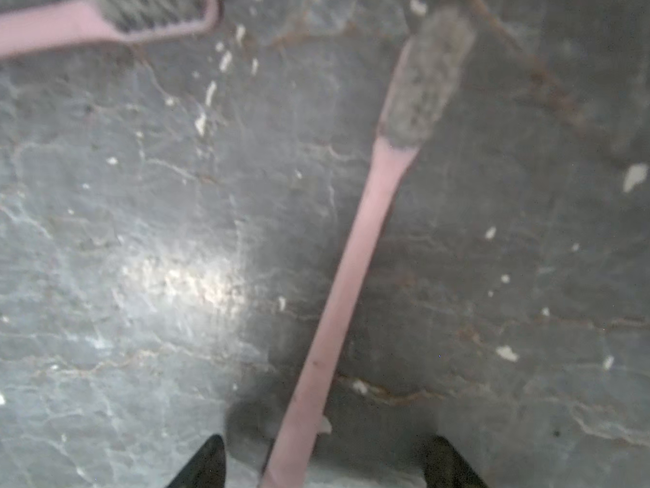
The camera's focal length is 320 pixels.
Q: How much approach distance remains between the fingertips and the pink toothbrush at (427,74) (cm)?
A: 1.6
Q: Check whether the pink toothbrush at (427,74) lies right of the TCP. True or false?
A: true
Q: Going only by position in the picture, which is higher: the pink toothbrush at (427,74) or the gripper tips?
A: the pink toothbrush at (427,74)
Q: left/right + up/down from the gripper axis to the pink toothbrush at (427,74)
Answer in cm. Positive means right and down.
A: 2.0, -9.1
